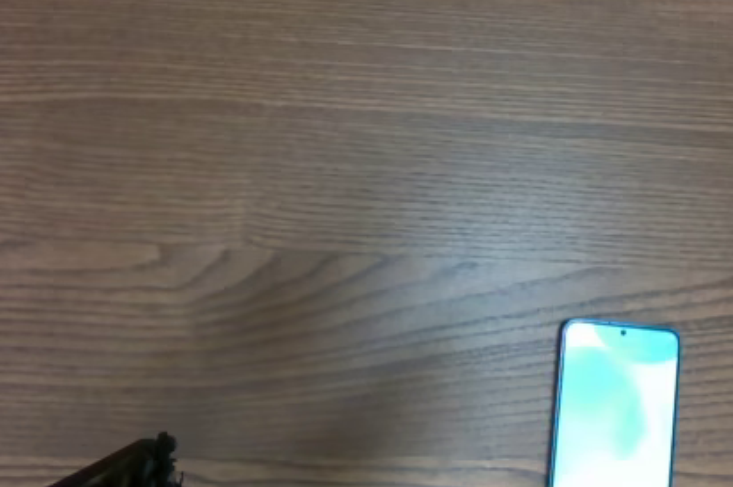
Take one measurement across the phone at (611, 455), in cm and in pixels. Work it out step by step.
True size ≈ 7.4 cm
Edges: (551, 451), (670, 459)
Size in the image = √((670 − 551)² + (459 − 451)²) = 119 px
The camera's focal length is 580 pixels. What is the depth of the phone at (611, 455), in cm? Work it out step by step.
Distance from the camera = focal length × true size ÷ size in the image = 580 × 7.4 ÷ 119 = 36.1 cm
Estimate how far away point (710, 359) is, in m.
0.367
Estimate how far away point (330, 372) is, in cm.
34.2
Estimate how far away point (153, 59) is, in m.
0.346
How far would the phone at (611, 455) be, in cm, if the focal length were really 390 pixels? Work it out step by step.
Distance from the camera = focal length × true size ÷ size in the image = 390 × 7.4 ÷ 119 = 24.3 cm
